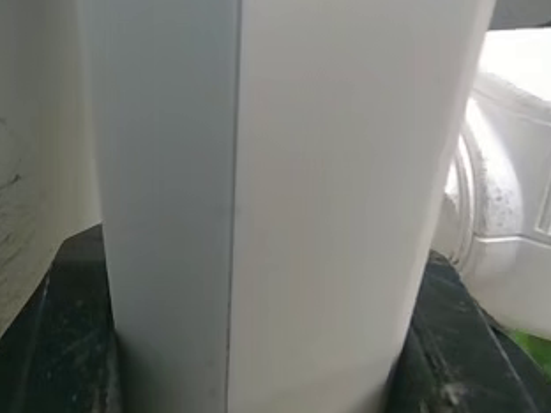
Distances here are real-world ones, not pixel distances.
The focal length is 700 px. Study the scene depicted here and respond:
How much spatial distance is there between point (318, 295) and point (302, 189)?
10 mm

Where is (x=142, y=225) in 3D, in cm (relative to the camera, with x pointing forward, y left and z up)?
(5.9, 1.1, -0.2)

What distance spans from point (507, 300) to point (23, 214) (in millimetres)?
79

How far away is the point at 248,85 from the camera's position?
52 mm

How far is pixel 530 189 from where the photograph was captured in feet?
0.321

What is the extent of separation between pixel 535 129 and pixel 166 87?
0.059 metres

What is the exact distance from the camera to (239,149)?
54 millimetres

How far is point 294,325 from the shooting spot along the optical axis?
0.062 meters

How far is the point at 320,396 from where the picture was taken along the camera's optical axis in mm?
68

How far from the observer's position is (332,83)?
54mm

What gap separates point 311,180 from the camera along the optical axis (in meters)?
0.057

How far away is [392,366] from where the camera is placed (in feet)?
0.227

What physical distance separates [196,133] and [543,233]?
0.062m

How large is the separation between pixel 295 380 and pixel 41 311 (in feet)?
0.084

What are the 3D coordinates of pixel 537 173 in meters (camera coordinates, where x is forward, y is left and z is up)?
(0.097, -0.034, 0.004)

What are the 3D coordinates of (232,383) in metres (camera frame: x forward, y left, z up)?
(0.065, 0.004, -0.016)

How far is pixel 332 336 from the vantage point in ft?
0.211
